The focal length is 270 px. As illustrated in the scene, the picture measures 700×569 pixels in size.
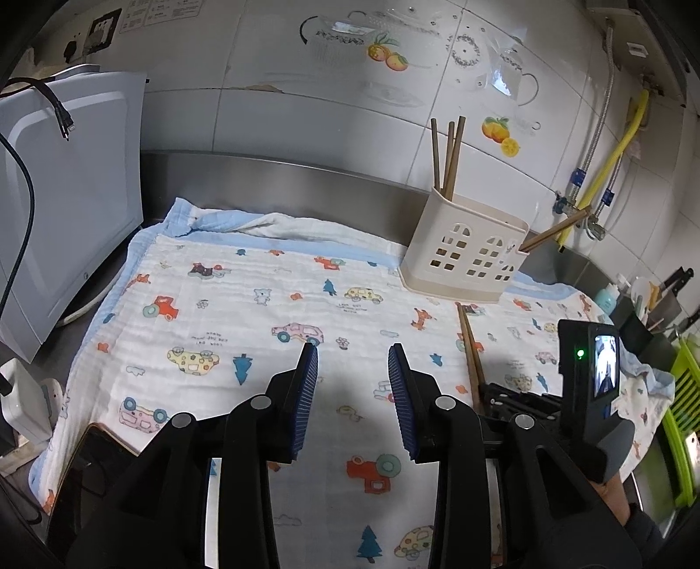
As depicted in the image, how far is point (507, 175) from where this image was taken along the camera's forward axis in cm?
43.7

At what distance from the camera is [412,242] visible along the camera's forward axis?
38.9 centimetres

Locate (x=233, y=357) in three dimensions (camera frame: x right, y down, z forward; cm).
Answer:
(-10.9, 6.8, 22.4)

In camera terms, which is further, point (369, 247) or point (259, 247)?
point (369, 247)

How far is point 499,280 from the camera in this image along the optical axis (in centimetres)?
39.5

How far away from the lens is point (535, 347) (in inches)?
13.92

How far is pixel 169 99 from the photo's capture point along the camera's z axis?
0.282 meters

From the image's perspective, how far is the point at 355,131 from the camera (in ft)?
1.227

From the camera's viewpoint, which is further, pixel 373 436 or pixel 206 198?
pixel 206 198

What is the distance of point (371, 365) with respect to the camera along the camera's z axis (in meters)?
0.261

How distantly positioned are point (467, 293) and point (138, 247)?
495 mm

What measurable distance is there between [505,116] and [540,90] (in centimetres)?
11.7

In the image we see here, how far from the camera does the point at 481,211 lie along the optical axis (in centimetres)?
37.6

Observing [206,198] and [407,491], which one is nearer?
[407,491]

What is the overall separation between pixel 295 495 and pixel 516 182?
0.596 meters

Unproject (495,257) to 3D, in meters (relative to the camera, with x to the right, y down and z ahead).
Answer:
(0.211, -0.038, 0.358)

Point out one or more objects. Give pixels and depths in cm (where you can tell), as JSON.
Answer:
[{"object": "yellow hose", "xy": [613, 158]}, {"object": "phone", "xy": [88, 464]}, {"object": "green rack", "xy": [683, 407]}, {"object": "white appliance", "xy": [66, 210]}, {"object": "chopsticks", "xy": [470, 346], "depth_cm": 31.8}]

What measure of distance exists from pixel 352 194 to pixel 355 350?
0.817 feet
